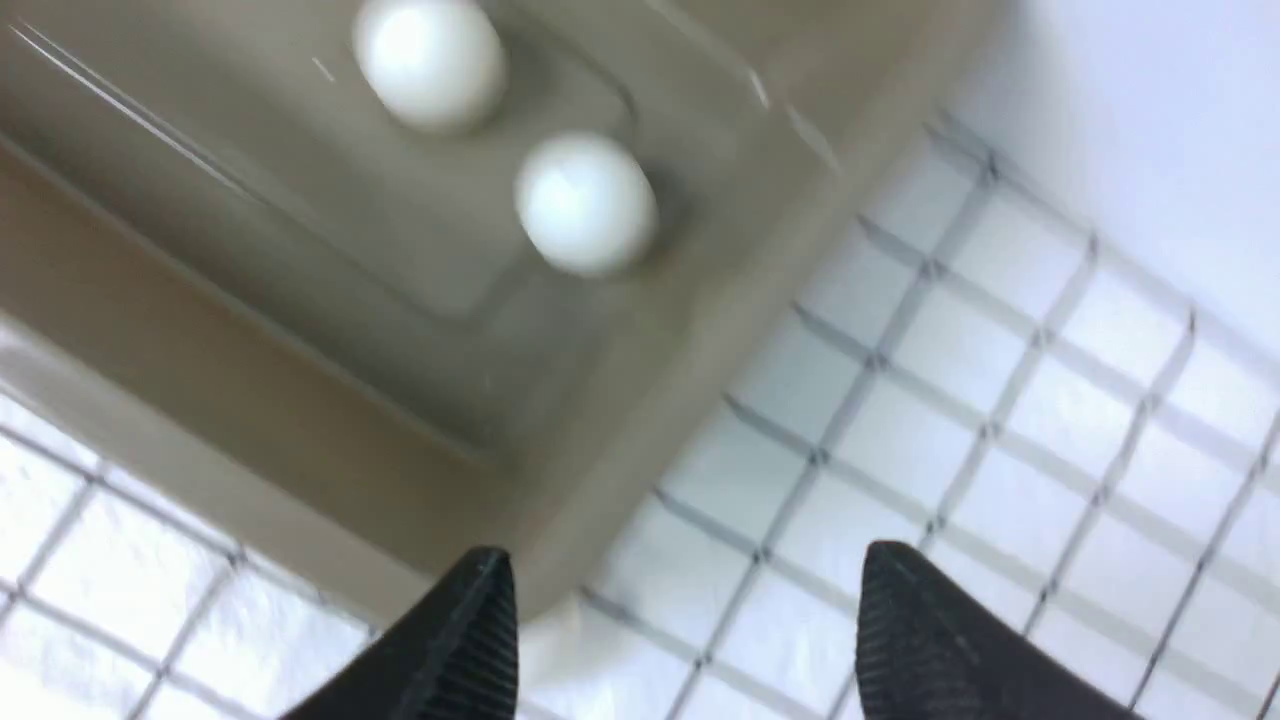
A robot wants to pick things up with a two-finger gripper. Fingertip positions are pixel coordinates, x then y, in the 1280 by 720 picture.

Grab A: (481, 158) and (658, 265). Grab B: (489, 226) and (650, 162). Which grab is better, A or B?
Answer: B

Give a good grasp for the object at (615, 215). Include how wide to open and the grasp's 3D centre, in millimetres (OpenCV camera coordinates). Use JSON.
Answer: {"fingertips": [[494, 297], [656, 131]], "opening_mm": 74, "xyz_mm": [-26, -51, 284]}

